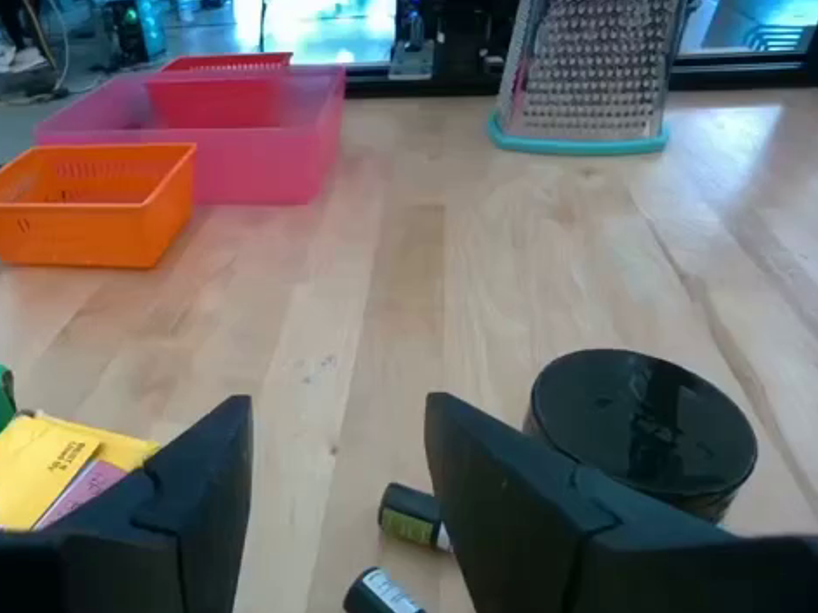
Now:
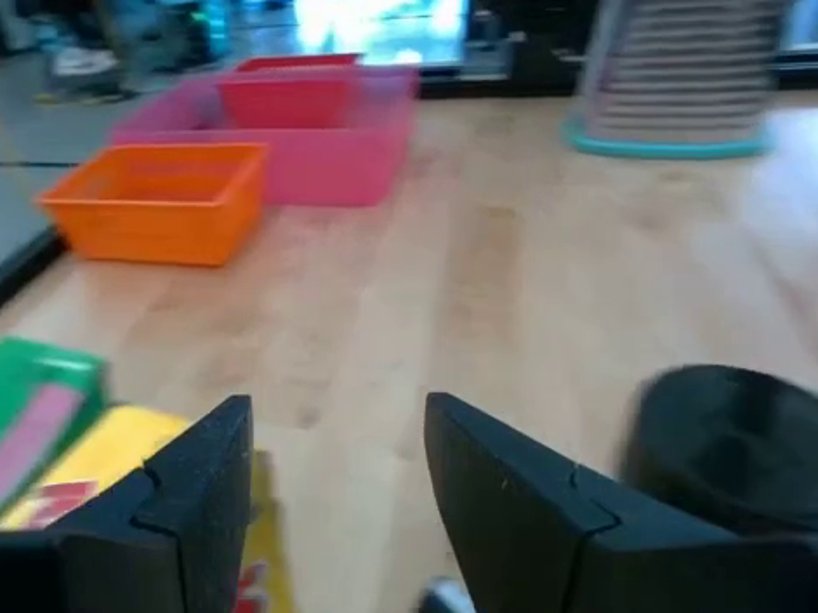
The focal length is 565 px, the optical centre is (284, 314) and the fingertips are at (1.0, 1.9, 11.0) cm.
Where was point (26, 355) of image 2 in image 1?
out of view
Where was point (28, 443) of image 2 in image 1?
out of view
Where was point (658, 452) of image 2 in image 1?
[553, 434]
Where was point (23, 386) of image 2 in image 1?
out of view
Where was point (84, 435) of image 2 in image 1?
out of view
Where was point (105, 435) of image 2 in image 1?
[3, 447]
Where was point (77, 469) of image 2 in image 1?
out of view
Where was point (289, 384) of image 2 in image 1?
[220, 384]
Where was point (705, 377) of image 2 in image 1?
[595, 360]
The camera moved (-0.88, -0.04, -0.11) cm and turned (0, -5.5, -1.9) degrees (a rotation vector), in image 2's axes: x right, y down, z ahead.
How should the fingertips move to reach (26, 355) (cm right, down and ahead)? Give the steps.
Same point in image 1: out of view, so can't triangulate
Depth by eye ≈ 15.2 cm
Right of the camera = (x - centre x) · depth / focal length = (26 - 284) · 15.2 / 565 = -6.9 cm
Down from the camera = (y - centre y) · depth / focal length = (355 - 314) · 15.2 / 565 = 1.1 cm
From the fingertips = (right, down, depth) - fingertips = (-6.9, 1.1, 15.2) - (1.0, 1.9, 11.0) = (-7.9, -0.8, 4.2) cm
Would the fingertips close on that exact spot? no
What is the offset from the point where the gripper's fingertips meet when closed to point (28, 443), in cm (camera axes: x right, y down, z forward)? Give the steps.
Same point in image 1: out of view, so can't triangulate
Depth by eye ≈ 12.8 cm
Right of the camera = (x - centre x) · depth / focal length = (28 - 284) · 12.8 / 565 = -5.8 cm
Down from the camera = (y - centre y) · depth / focal length = (443 - 314) · 12.8 / 565 = 2.9 cm
From the fingertips = (right, down, depth) - fingertips = (-5.8, 2.9, 12.8) - (1.0, 1.9, 11.0) = (-6.8, 1.0, 1.8) cm
Would the fingertips close on that exact spot? no
